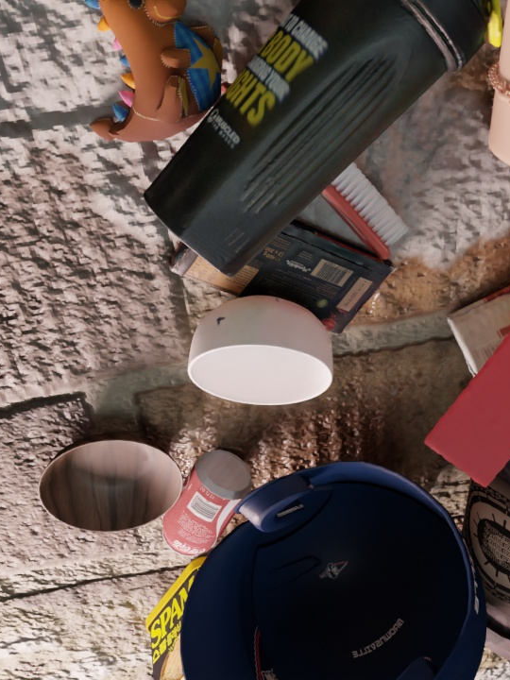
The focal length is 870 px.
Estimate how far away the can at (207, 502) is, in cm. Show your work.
Edges: (236, 455), (173, 550)
Real span ≈ 10.0 cm
Span in pixels = √((236 − 173)² + (550 − 455)²) = 114 px
Distance = focal length × real span / span in pixels = 870 × 10.0 / 114 = 76.3 cm
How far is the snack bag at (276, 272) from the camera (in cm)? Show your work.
Edges: (181, 244), (360, 309)
Real span ≈ 13.7 cm
Span in pixels = √((360 − 181)² + (309 − 244)²) = 190 px
Distance = focal length × real span / span in pixels = 870 × 13.7 / 190 = 62.7 cm
